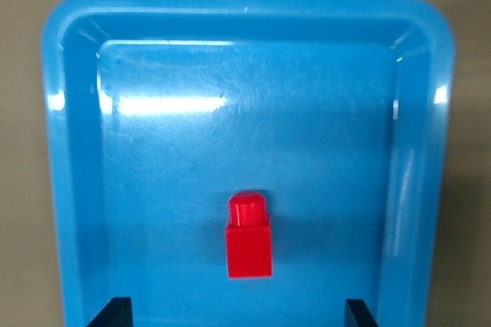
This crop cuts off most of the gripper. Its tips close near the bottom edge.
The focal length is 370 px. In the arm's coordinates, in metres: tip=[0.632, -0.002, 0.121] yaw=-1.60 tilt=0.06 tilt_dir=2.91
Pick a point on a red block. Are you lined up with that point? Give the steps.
Red block: pixel (249, 228)
Where the gripper would land: (247, 255)
Gap right in the image ≈ 0.001 m
Gap up in the image ≈ 0.019 m
Image right, in the arm's axes = (cos(yaw), sin(yaw)) = (cos(-1.60), sin(-1.60)) = (-0.029, -1.000)
Image up, in the arm's axes = (-sin(yaw), cos(yaw)) = (1.000, -0.029)
Move = gap right × image right + gap up × image up = 0.001 × (-0.029, -1.000) + 0.019 × (1.000, -0.029) = (0.019, -0.002) m
Goal = tip + move = (0.632, -0.002) + (0.019, -0.002) = (0.651, -0.004) m
Distance to move = √(0.019² + (-0.002)²) = 0.019 m
Lined up (within 0.02 m)? 0.019 < 0.02, so yes
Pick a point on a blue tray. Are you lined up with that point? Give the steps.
Blue tray: pixel (190, 100)
Where the gripper would land: (247, 255)
Gap right in the image ≈ -0.040 m
Gap up in the image ≈ 0.108 m
Image right, in the arm's axes = (cos(yaw), sin(yaw)) = (cos(-1.60), sin(-1.60)) = (-0.029, -1.000)
Image up, in the arm's axes = (-sin(yaw), cos(yaw)) = (1.000, -0.029)
Move = gap right × image right + gap up × image up = -0.040 × (-0.029, -1.000) + 0.108 × (1.000, -0.029) = (0.109, 0.037) m
Goal = tip + move = (0.632, -0.002) + (0.109, 0.037) = (0.741, 0.035) m
Distance to move = √(0.109² + 0.037²) = 0.115 m
Lined up (within 0.02 m)? 0.115 ≥ 0.02, so no
